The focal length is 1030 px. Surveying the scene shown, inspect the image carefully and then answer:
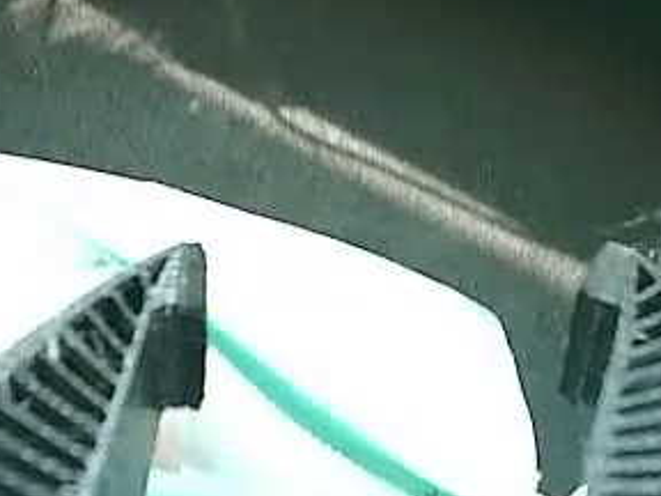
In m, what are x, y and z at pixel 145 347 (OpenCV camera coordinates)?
(-0.021, 0.011, 0.120)

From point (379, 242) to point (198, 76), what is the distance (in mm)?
92

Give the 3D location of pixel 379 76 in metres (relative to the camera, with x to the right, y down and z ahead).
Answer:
(0.019, -0.064, 0.385)

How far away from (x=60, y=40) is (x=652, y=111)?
223 millimetres

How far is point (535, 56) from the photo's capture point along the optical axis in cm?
39.2

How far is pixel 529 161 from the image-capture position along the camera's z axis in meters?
0.378

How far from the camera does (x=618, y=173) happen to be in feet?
1.242

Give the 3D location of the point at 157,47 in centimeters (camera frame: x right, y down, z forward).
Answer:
(-6.5, -7.6, 38.3)

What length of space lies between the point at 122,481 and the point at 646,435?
52 mm

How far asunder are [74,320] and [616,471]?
0.061 metres

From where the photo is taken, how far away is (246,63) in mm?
383

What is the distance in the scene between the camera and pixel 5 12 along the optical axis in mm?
384

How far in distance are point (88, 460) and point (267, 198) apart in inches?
10.61

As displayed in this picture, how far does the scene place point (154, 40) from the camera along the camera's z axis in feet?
1.259

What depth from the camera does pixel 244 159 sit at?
1.219 feet

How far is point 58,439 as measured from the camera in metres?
0.102

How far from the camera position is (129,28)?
0.384 m
